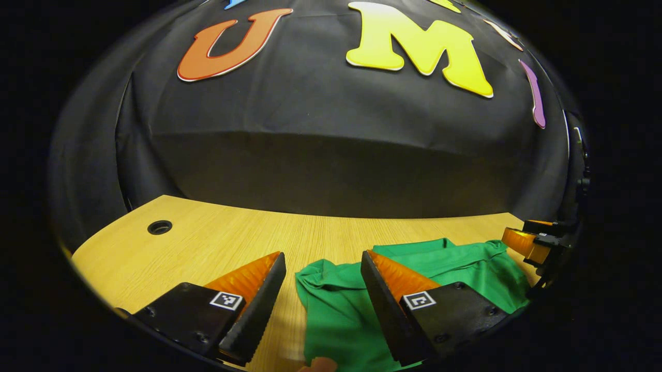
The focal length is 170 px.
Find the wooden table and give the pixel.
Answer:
[217,248]

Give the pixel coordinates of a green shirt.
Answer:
(336, 304)

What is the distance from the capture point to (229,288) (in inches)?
2.59

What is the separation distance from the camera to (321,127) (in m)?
0.24
